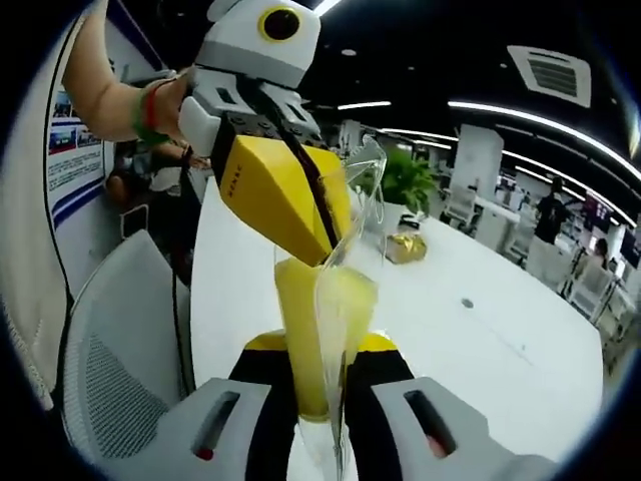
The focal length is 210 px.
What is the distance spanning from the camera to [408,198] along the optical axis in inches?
26.16

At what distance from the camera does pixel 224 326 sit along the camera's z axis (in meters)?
0.319

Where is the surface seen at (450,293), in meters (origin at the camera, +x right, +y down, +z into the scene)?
(0.343, 0.148, 0.479)

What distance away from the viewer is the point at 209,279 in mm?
424

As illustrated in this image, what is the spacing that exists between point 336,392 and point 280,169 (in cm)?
8.4

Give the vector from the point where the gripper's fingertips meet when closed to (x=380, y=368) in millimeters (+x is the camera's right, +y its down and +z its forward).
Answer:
(11, -5, -60)

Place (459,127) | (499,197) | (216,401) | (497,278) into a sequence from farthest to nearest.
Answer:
(459,127), (499,197), (497,278), (216,401)

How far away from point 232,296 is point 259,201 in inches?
15.16

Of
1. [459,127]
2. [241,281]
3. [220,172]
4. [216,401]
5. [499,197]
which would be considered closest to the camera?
[216,401]

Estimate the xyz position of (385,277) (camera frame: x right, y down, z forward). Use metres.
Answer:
(0.163, 0.102, 0.527)

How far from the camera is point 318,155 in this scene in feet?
0.276

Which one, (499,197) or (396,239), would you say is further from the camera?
(499,197)

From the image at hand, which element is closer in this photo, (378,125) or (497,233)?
(497,233)

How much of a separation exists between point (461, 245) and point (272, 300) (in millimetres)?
838

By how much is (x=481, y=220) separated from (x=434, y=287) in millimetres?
2738

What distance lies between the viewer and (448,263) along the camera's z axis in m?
0.635

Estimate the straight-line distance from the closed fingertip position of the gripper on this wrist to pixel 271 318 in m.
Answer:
0.269

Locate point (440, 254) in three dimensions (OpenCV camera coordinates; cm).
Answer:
(43.5, 6.0, 69.4)

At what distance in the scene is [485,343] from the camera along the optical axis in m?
0.311

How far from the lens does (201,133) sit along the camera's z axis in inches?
2.82

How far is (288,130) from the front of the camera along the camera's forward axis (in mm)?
88

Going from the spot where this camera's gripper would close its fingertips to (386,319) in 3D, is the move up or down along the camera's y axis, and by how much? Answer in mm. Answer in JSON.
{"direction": "down", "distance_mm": 107}

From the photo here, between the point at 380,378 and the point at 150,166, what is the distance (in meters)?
1.235

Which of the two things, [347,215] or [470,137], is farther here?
[470,137]

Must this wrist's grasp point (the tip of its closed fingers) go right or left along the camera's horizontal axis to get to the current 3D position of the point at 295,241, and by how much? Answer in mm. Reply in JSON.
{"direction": "left", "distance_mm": 19}

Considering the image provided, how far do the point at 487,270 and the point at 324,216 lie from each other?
84.2 centimetres

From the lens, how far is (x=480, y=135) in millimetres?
3548
